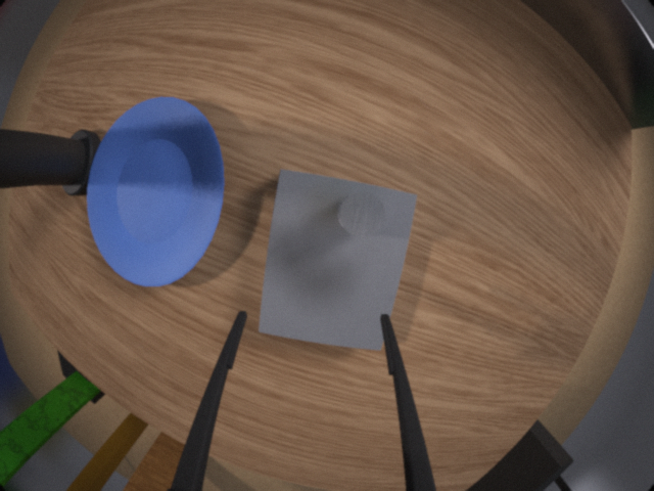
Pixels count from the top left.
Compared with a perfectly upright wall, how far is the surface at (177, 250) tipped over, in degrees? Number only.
66
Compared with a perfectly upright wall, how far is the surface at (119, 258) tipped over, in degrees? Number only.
65
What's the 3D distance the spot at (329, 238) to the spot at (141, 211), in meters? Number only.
0.209
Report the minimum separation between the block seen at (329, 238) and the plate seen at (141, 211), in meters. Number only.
0.047
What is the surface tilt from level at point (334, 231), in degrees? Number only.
0
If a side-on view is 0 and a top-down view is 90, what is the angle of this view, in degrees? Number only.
82
